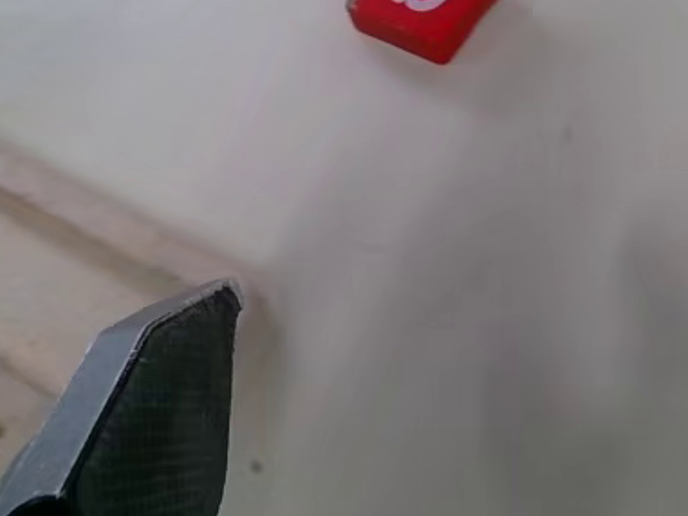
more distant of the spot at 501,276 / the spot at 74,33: The spot at 74,33
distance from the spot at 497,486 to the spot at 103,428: 0.075 m
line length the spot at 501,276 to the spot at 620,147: 0.038 m
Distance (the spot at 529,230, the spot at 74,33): 0.131 m
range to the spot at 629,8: 0.156 m
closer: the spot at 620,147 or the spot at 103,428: The spot at 103,428
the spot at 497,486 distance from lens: 0.121 m
